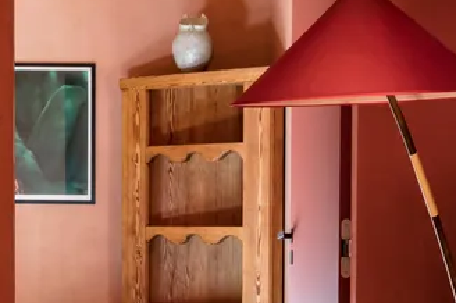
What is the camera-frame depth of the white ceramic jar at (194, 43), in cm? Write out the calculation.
Edges: (192, 15), (191, 71)
Physical size across the line of sight ≈ 27.5 cm
Apparent size = √((192 − 191)² + (71 − 15)²) = 56 px
Focal length ≈ 1290 px
Depth = focal length × physical size / apparent size = 1290 × 27.5 / 56 = 633.5 cm
